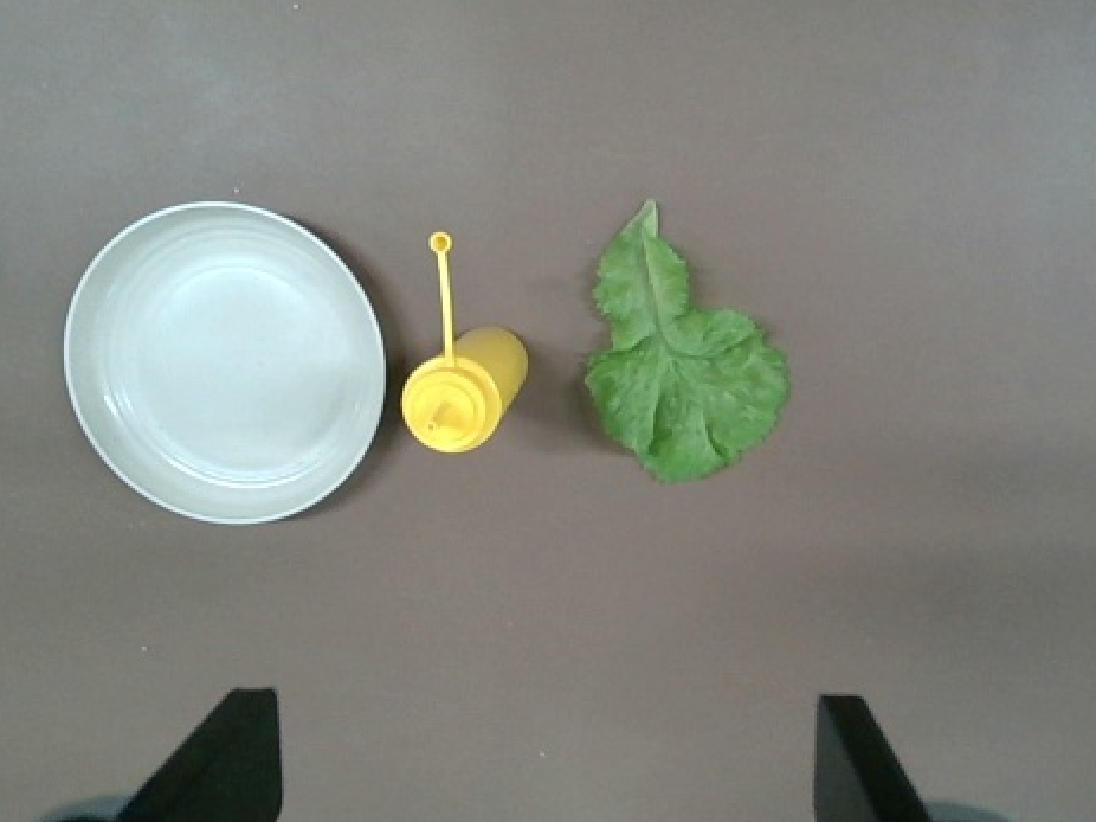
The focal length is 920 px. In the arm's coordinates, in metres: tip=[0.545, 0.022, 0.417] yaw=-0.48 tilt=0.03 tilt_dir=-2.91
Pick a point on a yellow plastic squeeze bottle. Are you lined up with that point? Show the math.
Yellow plastic squeeze bottle: pixel (455, 396)
Going straight down, the gripper lands at: (607, 392)
Gap right in the image ≈ -0.067 m
Gap up in the image ≈ 0.019 m
Image right, in the arm's axes = (cos(yaw), sin(yaw)) = (cos(-0.48), sin(-0.48)) = (0.887, -0.462)
Image up, in the arm's axes = (-sin(yaw), cos(yaw)) = (0.462, 0.887)
Move = gap right * image right + gap up * image up = -0.067 * (0.887, -0.462) + 0.019 * (0.462, 0.887) = (-0.051, 0.048) m
Goal = tip + move = (0.545, 0.022) + (-0.051, 0.048) = (0.494, 0.070) m
Distance to move = sqrt((-0.051)^2 + 0.048^2) = 0.070 m
Lined up (within 0.02 m)? 0.070 >= 0.02, so no
